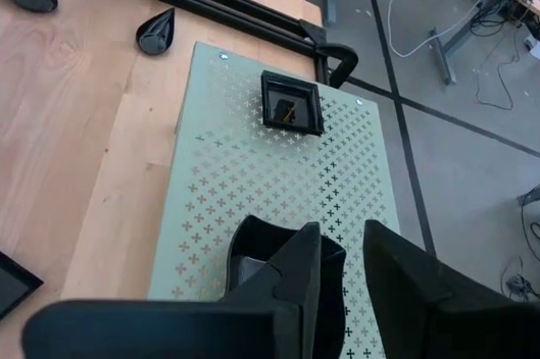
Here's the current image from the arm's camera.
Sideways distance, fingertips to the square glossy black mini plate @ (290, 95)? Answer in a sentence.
To line the gripper up with the square glossy black mini plate @ (290, 95), it needs to move 0.028 m left.
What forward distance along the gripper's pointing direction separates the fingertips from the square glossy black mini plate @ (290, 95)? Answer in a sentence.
The along-axis distance from the fingertips to the square glossy black mini plate @ (290, 95) works out to 0.257 m.
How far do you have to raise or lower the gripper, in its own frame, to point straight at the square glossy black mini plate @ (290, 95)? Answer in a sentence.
To line the gripper up with the square glossy black mini plate @ (290, 95) in its own frame, it must move 0.015 m up.
